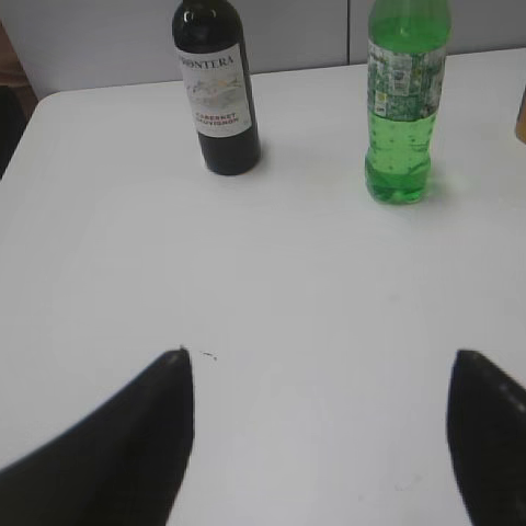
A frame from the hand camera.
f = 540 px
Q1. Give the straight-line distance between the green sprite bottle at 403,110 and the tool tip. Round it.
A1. The green sprite bottle at 403,110 is 0.32 m away.

